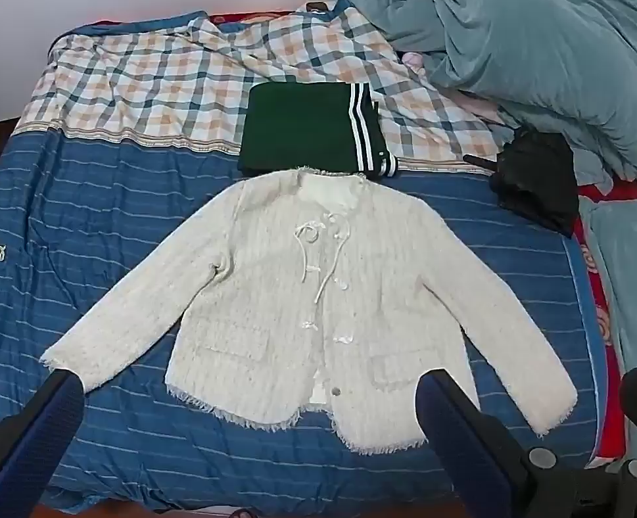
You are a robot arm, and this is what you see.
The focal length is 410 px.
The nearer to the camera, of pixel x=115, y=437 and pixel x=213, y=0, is pixel x=115, y=437.
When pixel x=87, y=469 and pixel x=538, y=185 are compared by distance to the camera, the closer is pixel x=87, y=469.
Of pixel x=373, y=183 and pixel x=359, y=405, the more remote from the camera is pixel x=373, y=183.
